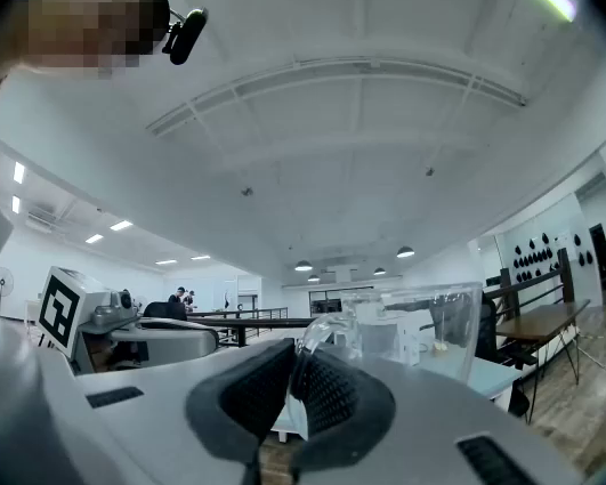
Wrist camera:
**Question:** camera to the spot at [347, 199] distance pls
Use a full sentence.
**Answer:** The camera sees the spot at [347, 199] at a depth of 3981 mm.

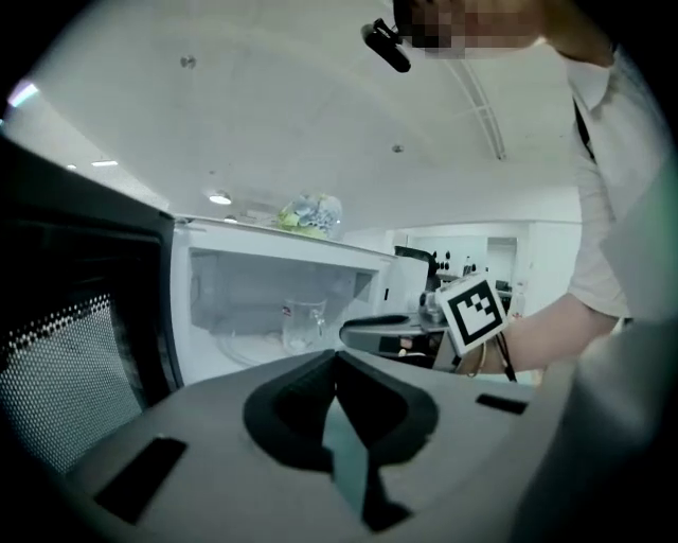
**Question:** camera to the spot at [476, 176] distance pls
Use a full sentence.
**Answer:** The camera sees the spot at [476, 176] at a depth of 2286 mm.

